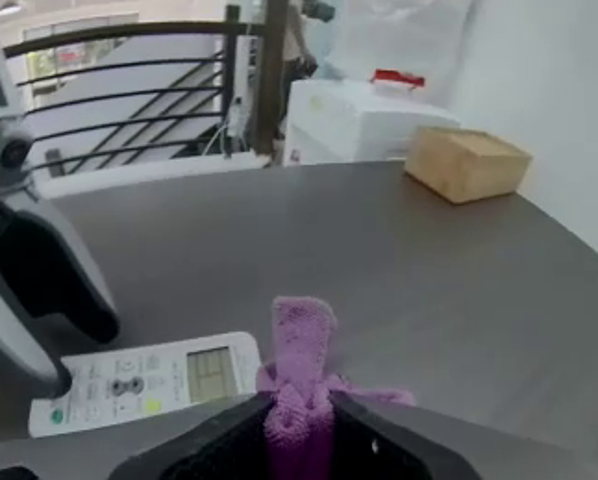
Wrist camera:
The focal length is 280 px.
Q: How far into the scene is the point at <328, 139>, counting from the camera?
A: 21 in
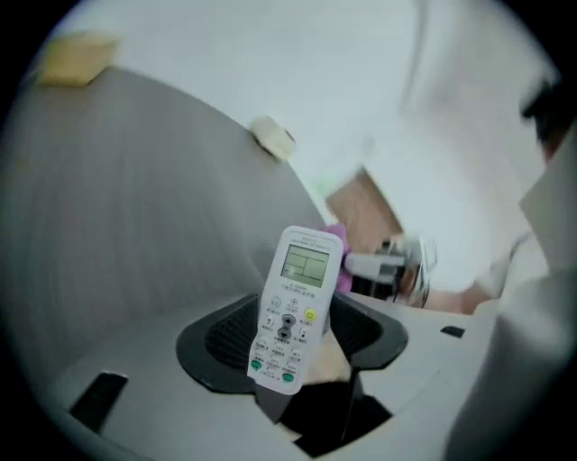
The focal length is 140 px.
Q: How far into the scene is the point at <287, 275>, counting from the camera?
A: 4 in
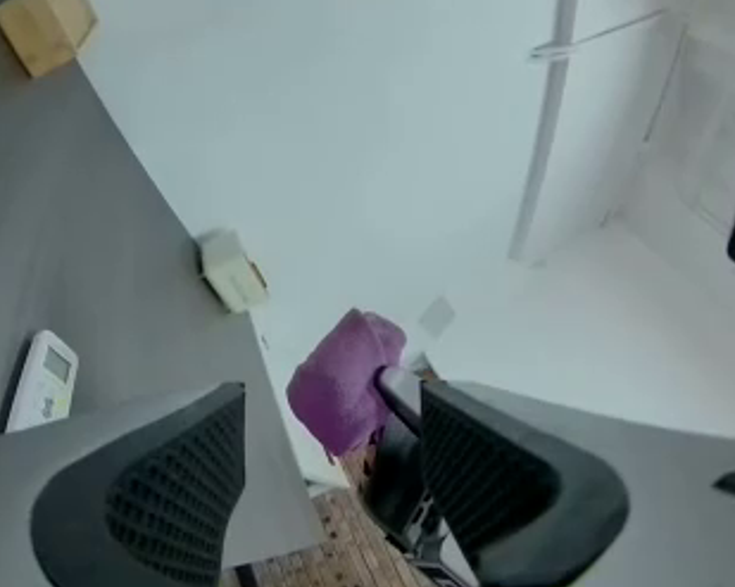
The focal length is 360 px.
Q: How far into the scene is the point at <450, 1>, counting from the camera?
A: 28 in
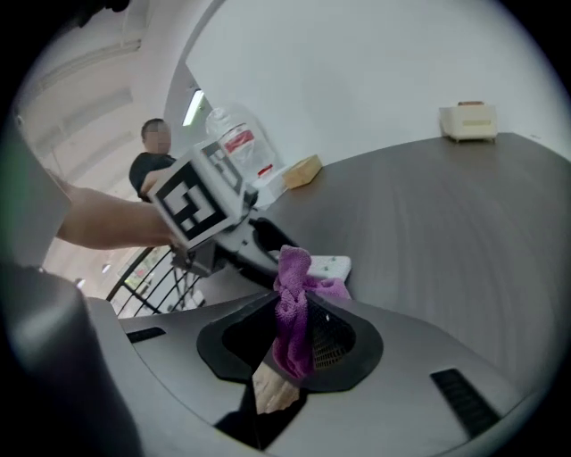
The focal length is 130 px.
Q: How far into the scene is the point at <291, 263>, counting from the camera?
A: 4 in
